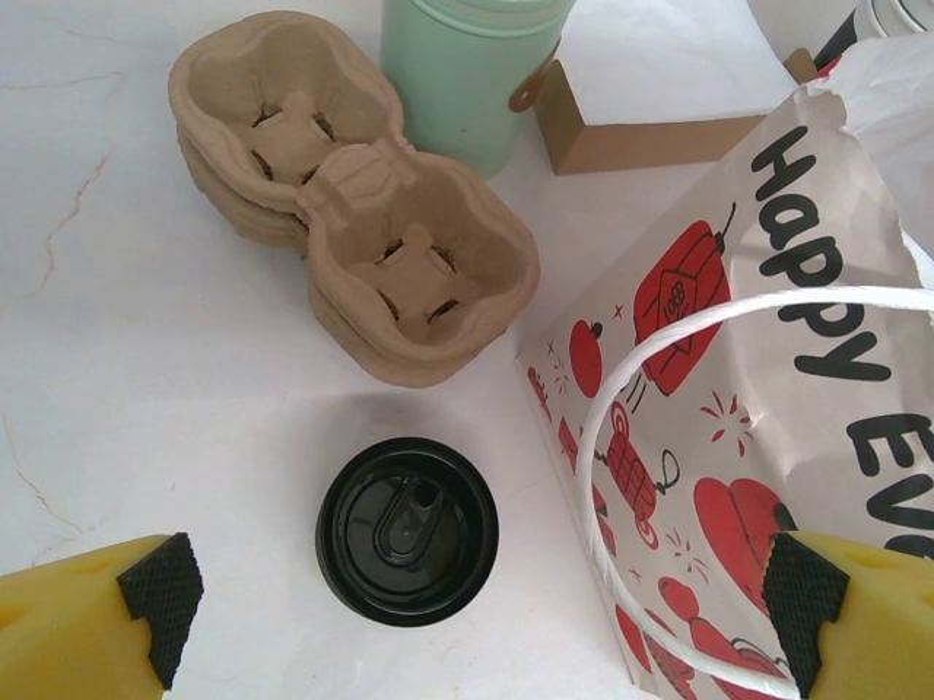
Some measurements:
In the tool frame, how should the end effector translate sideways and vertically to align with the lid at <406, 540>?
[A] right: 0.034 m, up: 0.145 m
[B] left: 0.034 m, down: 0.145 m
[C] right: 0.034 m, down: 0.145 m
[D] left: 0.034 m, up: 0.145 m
B
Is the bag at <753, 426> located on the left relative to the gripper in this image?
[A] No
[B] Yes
A
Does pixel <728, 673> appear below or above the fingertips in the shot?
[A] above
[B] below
B
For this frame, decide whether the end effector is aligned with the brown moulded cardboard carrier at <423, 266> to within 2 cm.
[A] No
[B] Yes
A
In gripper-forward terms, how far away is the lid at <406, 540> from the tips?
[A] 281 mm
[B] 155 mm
B
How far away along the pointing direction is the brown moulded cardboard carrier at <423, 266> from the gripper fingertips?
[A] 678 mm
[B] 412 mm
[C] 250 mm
C
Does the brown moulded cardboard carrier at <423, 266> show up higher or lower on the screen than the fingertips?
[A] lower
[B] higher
B
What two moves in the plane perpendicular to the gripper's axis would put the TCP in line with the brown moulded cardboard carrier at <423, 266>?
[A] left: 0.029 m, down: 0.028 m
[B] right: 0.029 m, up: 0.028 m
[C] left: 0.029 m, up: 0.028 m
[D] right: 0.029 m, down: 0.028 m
A
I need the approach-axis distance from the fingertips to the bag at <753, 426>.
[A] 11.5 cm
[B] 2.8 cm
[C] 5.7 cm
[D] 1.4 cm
C
